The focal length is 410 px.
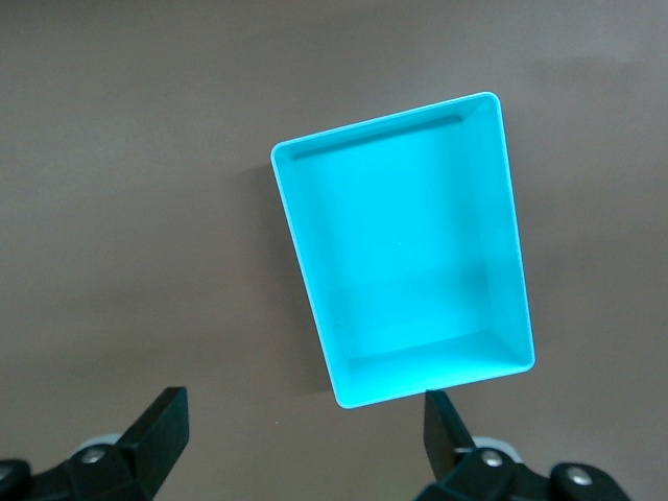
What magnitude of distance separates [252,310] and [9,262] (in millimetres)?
340

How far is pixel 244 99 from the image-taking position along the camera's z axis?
507 millimetres

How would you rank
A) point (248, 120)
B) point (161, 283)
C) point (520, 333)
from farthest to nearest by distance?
1. point (161, 283)
2. point (248, 120)
3. point (520, 333)

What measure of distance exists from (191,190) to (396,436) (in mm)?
463

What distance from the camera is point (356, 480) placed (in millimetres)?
624

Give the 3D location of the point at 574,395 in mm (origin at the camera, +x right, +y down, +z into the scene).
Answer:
(351, 211, 590)

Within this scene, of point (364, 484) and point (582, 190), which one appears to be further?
point (364, 484)

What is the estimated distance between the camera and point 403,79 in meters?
0.501

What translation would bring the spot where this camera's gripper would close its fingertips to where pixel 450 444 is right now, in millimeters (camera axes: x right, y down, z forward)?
(43, -5, -50)

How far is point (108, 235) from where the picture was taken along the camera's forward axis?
0.544 meters

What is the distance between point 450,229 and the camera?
0.537 metres

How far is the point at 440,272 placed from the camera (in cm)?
55.0

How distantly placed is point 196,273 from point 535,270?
18.33 inches

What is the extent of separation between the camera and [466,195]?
1.727 feet

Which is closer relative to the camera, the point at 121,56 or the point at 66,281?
the point at 121,56

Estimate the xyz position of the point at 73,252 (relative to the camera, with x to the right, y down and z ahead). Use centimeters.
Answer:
(-36.1, 0.0, 54.9)

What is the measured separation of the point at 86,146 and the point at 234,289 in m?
0.266

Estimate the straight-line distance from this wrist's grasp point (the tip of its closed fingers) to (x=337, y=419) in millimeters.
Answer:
477

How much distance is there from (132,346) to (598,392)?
0.684 meters

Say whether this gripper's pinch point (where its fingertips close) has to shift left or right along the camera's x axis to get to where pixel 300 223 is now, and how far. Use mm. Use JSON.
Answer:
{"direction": "left", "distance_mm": 33}

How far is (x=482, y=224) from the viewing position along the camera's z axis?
0.520m

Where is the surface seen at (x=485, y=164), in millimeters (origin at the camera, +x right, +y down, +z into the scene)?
(172, -101, 464)

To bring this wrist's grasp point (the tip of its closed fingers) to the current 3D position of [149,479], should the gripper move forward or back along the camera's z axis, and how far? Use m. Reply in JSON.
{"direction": "back", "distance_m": 0.044}

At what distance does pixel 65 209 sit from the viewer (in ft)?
1.762

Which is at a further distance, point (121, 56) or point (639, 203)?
point (639, 203)

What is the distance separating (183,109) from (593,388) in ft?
2.271

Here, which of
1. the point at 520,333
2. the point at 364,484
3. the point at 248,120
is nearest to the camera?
the point at 520,333
